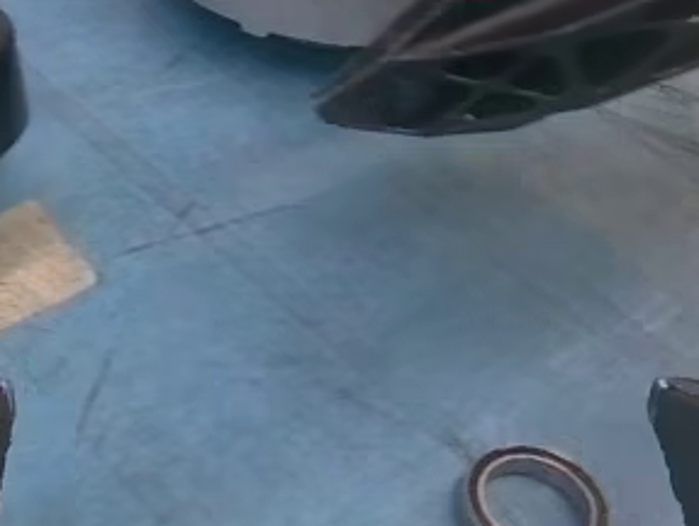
The camera depth at the surface at (120, 424) is 13.4 centimeters.
Relative to the camera, the surface at (191, 208) sits at a depth of 17.3 centimeters.
Seen from the camera, the surface at (120, 76) lies further off than the surface at (179, 493) by about 7.6 centimeters.
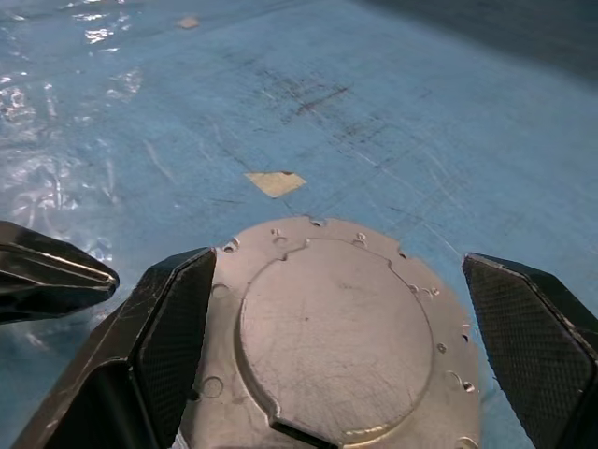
The camera depth at the surface at (99, 57) is 31.8 centimeters.
Relative to the camera, the surface at (236, 65) sits at a depth of 31.6 centimeters.
Seen from the camera, the surface at (218, 16) lies further off than the surface at (221, 383) by about 30.5 centimeters.
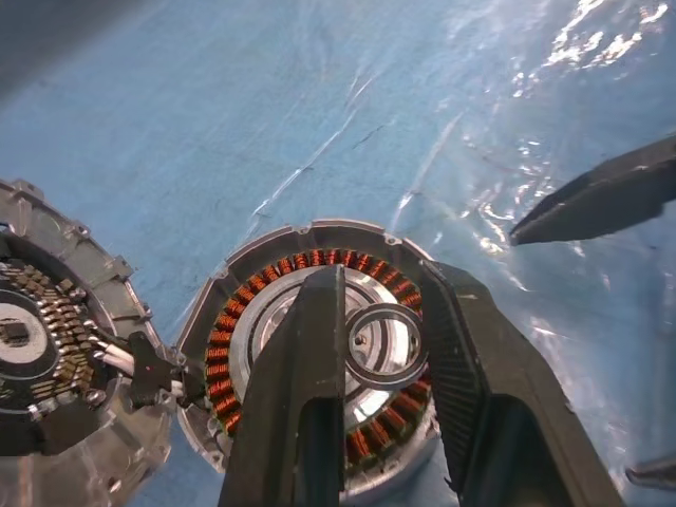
The camera depth at the surface at (364, 473) is 11.2 centimeters.
Relative to the camera, the surface at (458, 294) sits at a depth of 7.8 centimeters.
Seen from the camera, the surface at (411, 183) lies further off than the surface at (95, 450) by about 12.2 centimeters.
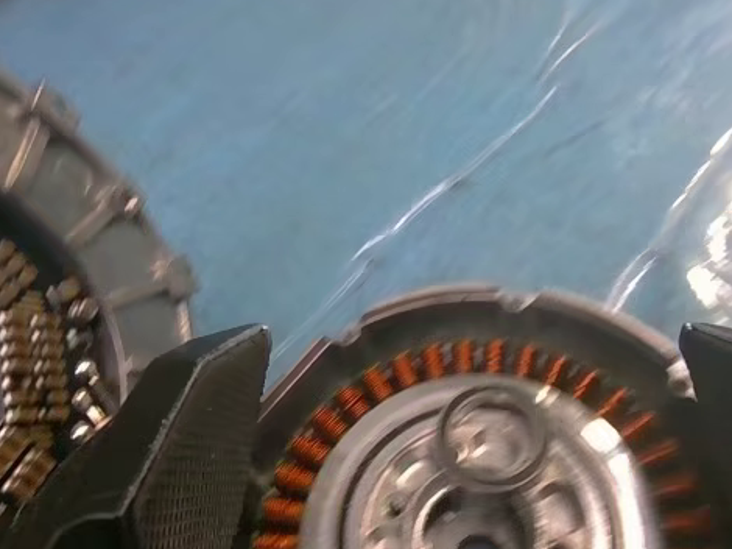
The camera depth at the surface at (94, 456) is 6.5 centimeters.
Relative to the camera, the surface at (200, 379) sits at a depth of 7.7 centimeters.
Seen from the camera, the surface at (394, 205) lies further off than the surface at (651, 389) by about 8.5 centimeters.
